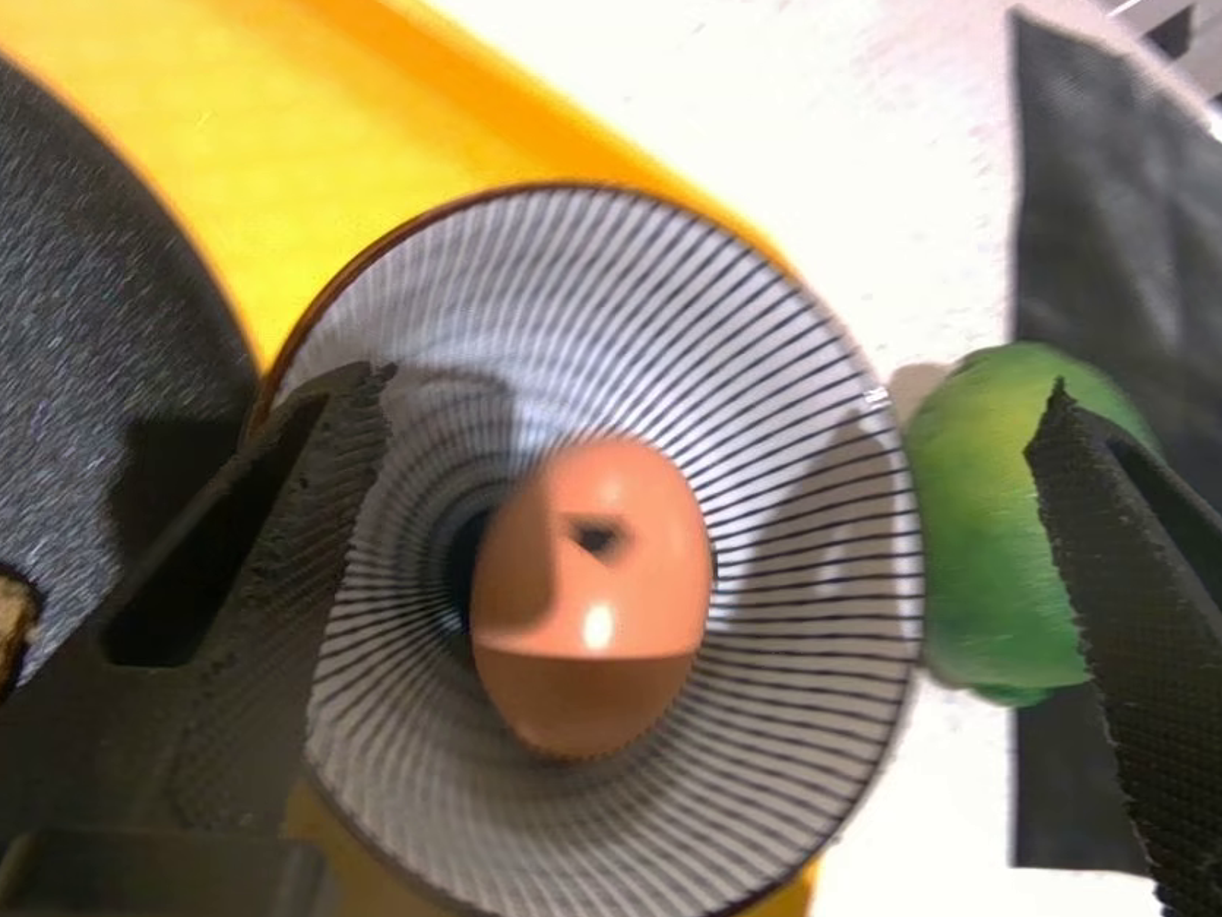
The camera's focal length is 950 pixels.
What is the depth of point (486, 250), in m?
0.148
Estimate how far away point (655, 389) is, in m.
0.174
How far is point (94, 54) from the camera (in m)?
0.181
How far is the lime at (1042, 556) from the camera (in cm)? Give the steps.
True size ≈ 8.0 cm
Edges: (1018, 342), (1058, 689)
Size in pixels = √((1058 - 1018)² + (689 - 342)²) = 349 px
Distance = focal length · true size / size in pixels = 950 · 8.0 / 349 = 21.8 cm
